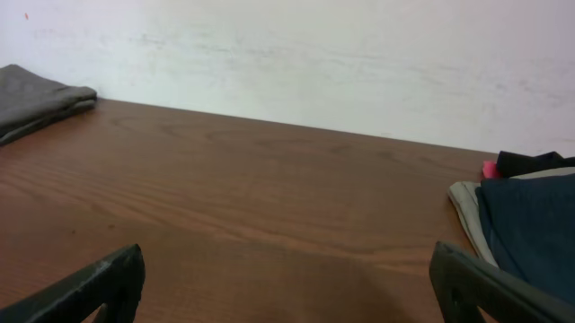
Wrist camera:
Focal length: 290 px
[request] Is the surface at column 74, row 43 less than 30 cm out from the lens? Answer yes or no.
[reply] no
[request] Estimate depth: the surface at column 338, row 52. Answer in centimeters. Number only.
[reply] 53.1
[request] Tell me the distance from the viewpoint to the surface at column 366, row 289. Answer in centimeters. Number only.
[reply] 29.0
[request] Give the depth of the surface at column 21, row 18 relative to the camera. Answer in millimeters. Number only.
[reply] 625
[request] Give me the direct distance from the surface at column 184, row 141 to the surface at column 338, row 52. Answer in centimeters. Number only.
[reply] 32.3
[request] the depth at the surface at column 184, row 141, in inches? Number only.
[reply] 20.8
